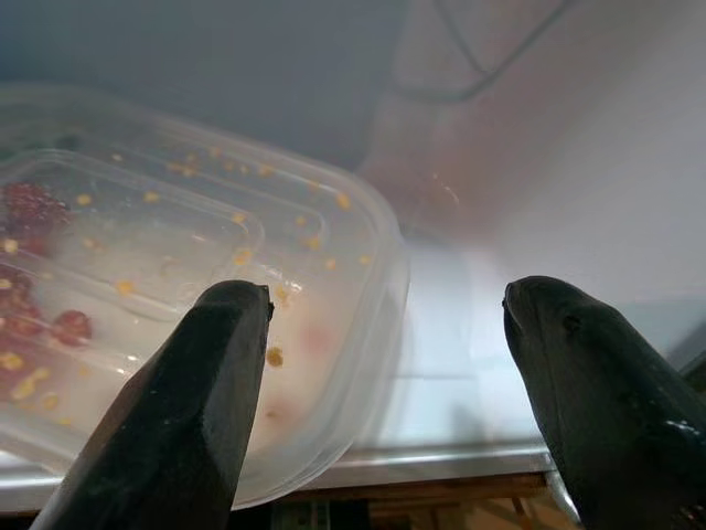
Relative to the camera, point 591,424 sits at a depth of seven centimetres.
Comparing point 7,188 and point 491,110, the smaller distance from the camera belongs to point 7,188.
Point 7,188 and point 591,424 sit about twenty-one centimetres from each other.
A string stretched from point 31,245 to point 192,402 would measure fifteen centimetres.
